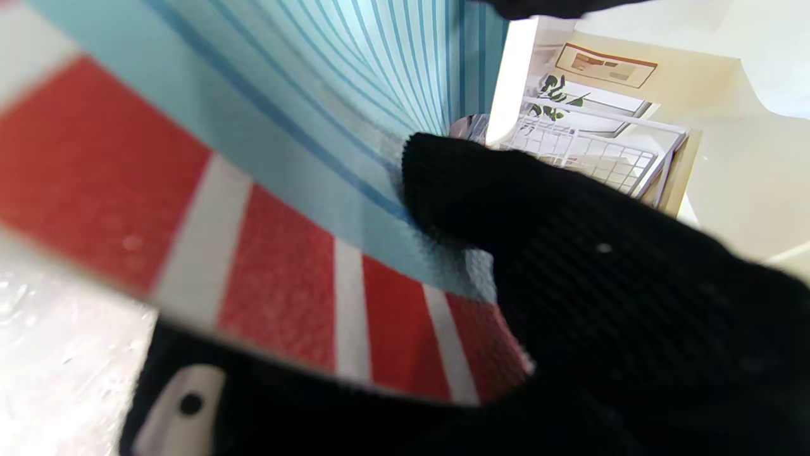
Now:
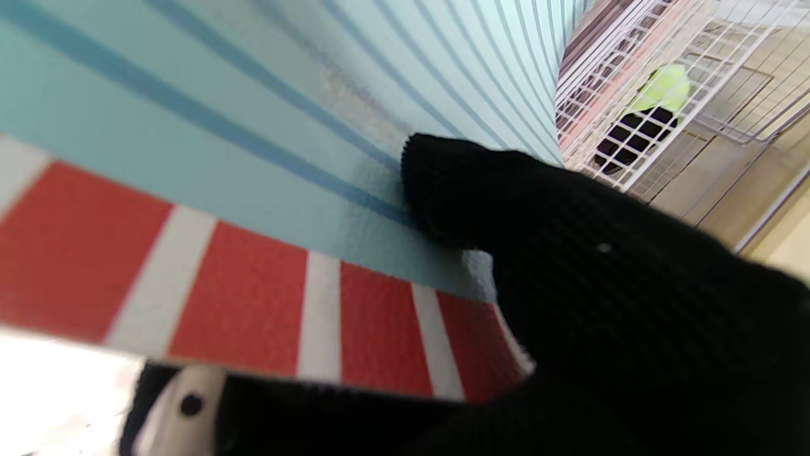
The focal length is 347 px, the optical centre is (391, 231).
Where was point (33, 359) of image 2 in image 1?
out of view
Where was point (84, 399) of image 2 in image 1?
out of view
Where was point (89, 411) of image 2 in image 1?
out of view
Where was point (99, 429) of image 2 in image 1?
out of view
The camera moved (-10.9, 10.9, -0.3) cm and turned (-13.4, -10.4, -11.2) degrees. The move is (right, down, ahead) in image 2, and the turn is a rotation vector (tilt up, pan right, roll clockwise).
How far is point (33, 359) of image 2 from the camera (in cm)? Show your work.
Match in image 1: out of view, so can't triangulate
Depth ≈ 13.5 cm
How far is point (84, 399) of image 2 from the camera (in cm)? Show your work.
Match in image 1: out of view, so can't triangulate
Depth ≈ 16.8 cm
